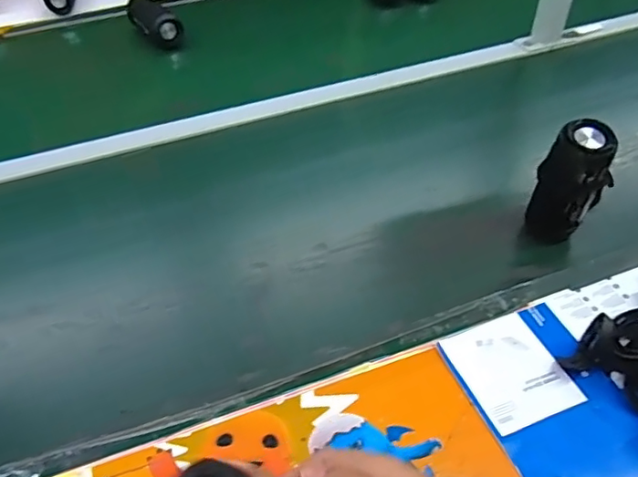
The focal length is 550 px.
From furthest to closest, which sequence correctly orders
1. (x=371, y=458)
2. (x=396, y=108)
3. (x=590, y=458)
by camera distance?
(x=396, y=108) → (x=590, y=458) → (x=371, y=458)

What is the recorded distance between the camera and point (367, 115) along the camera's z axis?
4.128ft

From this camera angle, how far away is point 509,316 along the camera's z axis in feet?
2.021

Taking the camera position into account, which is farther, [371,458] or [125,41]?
[125,41]

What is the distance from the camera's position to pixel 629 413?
1.706ft

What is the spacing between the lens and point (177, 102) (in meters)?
1.530

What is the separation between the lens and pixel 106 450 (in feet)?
1.674

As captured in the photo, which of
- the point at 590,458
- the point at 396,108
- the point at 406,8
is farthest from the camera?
the point at 406,8

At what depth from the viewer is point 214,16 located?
4.775 feet

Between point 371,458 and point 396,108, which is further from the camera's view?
point 396,108

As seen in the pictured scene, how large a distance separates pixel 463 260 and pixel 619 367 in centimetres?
43.5

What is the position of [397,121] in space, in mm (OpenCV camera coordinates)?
(172, -252, 1243)

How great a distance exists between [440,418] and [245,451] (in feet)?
0.629

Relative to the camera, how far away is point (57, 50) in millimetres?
1366

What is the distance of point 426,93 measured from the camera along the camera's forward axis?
119.7cm

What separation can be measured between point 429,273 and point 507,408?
18.97 inches

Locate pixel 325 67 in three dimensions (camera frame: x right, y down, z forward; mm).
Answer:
(16, -445, 1503)

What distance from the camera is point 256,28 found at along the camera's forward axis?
147.5cm

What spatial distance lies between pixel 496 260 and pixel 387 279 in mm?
199

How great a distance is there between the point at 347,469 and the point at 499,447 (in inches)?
7.91

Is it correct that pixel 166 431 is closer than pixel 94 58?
Yes

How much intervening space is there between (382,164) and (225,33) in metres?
0.561

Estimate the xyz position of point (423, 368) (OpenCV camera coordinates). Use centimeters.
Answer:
(11.1, 13.7, 57.1)
